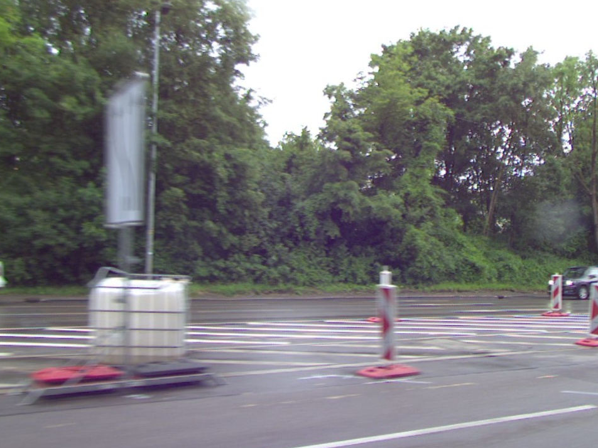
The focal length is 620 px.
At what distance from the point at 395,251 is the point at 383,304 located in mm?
22641

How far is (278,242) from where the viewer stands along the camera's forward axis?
28101 mm

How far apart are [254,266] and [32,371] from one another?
19666 millimetres

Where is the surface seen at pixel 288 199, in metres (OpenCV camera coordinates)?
(-0.49, -1.12, 29.98)

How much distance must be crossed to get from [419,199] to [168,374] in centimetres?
2641

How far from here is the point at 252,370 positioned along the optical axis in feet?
27.5

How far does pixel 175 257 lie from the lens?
24.7m

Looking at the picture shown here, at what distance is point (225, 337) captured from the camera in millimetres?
11390

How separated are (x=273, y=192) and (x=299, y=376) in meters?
20.4

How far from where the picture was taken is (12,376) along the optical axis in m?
7.58

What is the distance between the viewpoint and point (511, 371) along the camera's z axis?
28.7 feet

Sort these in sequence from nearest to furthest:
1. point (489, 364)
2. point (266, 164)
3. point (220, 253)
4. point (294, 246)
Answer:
point (489, 364) < point (220, 253) < point (294, 246) < point (266, 164)

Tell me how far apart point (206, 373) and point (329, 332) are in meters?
4.88

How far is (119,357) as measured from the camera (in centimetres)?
801

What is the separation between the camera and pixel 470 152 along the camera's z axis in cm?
3559

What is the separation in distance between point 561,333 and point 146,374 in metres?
9.68

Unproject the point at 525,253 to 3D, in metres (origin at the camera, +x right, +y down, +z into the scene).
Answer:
(13.54, 1.72, 36.62)

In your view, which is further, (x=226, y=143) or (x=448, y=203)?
(x=448, y=203)

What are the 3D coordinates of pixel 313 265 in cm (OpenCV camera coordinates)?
(66, 182, 2800)

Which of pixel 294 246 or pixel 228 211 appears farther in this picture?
pixel 294 246

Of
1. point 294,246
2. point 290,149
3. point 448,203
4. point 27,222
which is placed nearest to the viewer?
point 27,222

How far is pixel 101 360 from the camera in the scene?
309 inches

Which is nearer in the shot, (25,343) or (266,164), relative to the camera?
(25,343)
